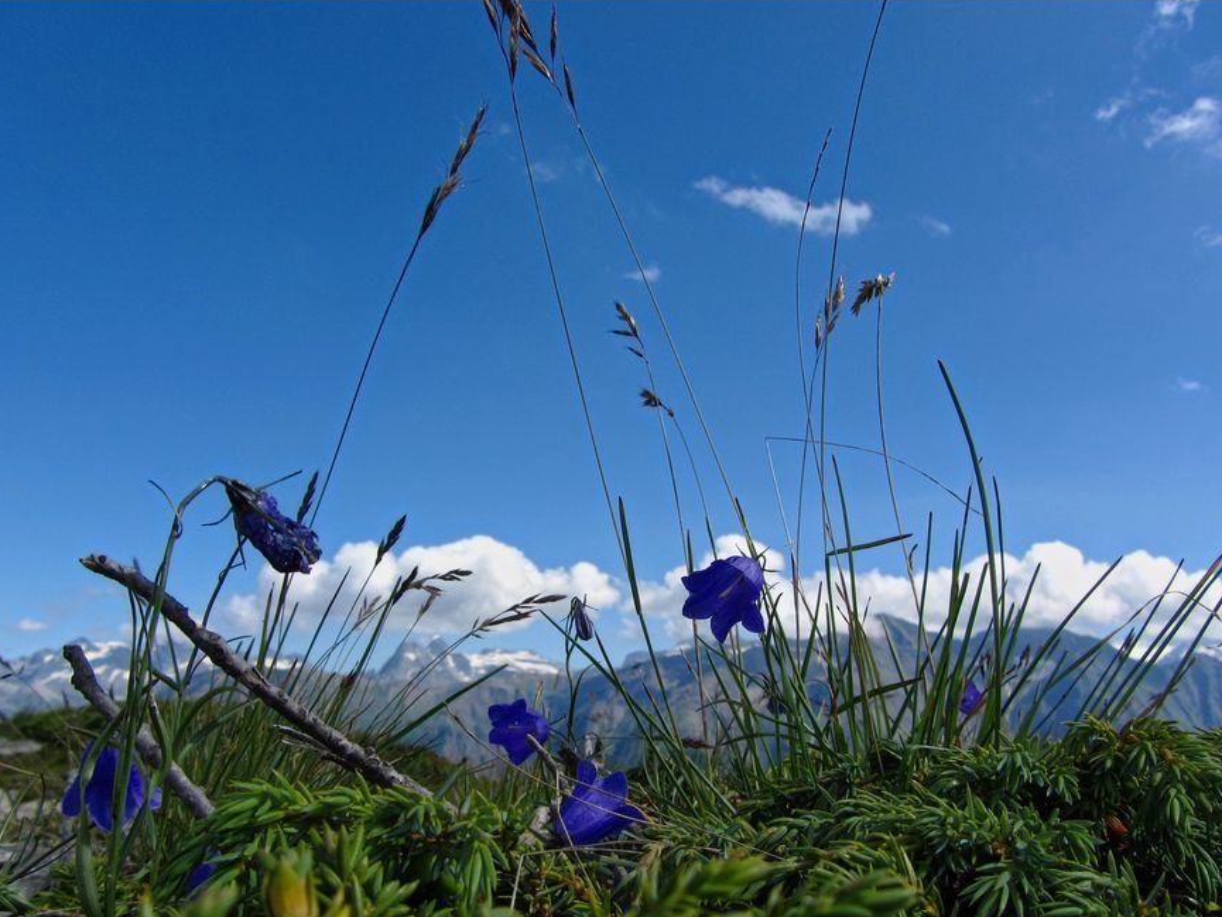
camera depth of the purple bellflower at (105, 790): 27.7 cm
depth at the weathered wooden stick at (254, 677): 24.2 cm
the surface at (996, 866) camera range: 22.8 cm
the surface at (1184, 818) camera range: 24.0 cm
the surface at (968, 841) distance to camera: 23.2 cm
measured depth of the surface at (1111, 821): 25.4 cm
straight-line distance the purple bellflower at (105, 790) to the weathered wooden stick at (254, 677): 7.2 cm
